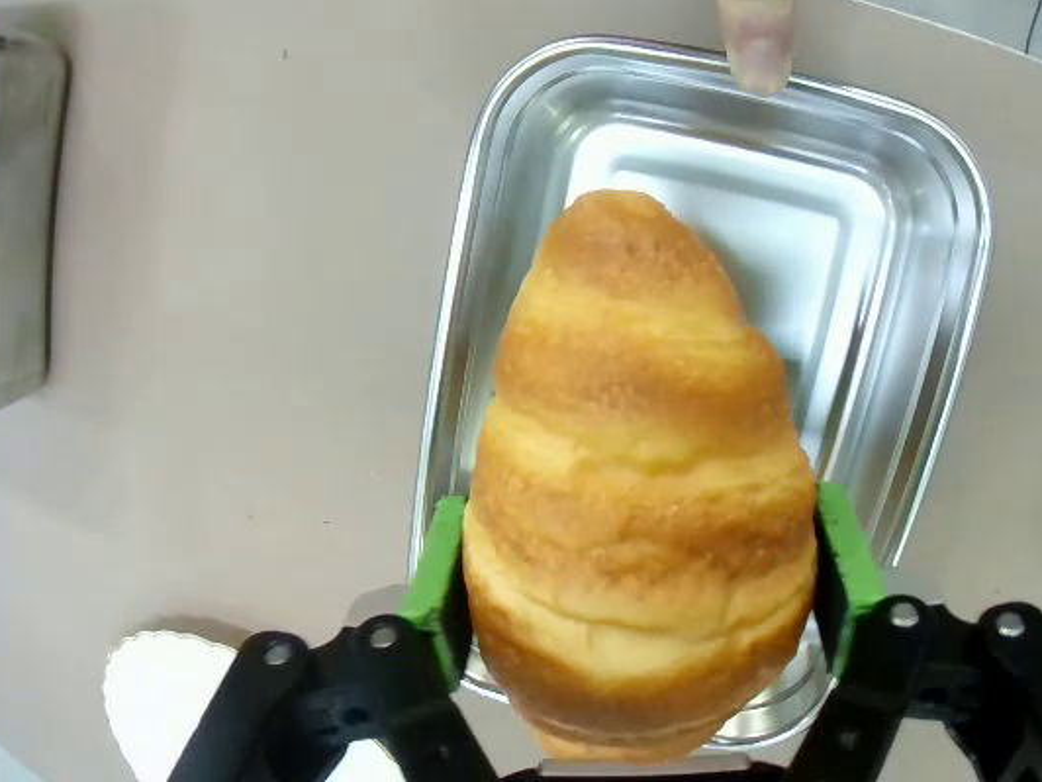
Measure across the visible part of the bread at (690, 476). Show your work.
Actual size ≈ 5.6 cm
Endpoints: (473, 476), (813, 476)
Size in pixels = 813 - 473 = 340 px
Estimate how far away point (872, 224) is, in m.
0.20
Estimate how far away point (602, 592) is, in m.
0.10
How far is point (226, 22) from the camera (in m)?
0.22
